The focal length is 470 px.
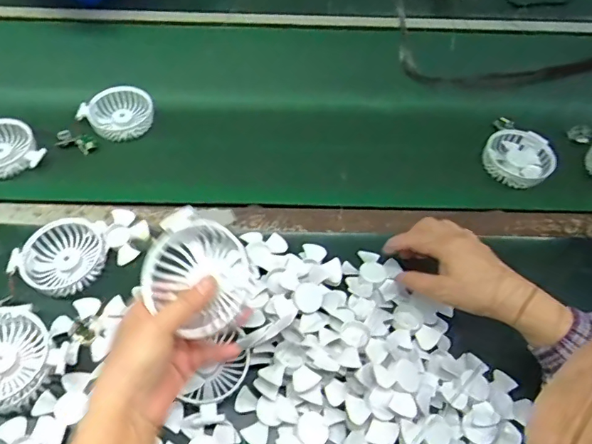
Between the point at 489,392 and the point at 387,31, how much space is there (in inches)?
26.55

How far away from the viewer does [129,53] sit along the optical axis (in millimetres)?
926

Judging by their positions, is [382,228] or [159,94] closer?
[382,228]

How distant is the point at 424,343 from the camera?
511 millimetres

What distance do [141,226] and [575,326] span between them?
463mm

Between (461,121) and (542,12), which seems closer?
(461,121)

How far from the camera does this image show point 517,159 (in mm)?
687

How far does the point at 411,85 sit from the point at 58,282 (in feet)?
2.782

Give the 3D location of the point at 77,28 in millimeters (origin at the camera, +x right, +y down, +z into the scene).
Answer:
(-427, -378, 878)

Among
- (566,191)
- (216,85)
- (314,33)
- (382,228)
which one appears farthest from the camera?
(216,85)

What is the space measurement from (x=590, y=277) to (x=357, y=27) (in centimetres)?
58.9

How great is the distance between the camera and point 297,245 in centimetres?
56.5

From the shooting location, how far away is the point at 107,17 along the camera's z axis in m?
0.867

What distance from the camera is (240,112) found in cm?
84.4

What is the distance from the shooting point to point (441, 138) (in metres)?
0.757

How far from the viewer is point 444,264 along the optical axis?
1.554 feet

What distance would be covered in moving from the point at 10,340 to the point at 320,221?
375mm

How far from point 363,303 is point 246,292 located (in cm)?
13.2

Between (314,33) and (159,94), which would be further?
(159,94)

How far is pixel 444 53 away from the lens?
0.979m

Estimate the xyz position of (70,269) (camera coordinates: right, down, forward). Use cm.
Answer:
(-25.8, 5.4, 52.2)

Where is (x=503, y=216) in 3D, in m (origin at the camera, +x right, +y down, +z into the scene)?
(0.276, -0.008, 0.644)

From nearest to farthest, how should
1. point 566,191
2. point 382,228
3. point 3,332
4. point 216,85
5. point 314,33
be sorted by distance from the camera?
point 3,332
point 382,228
point 566,191
point 314,33
point 216,85
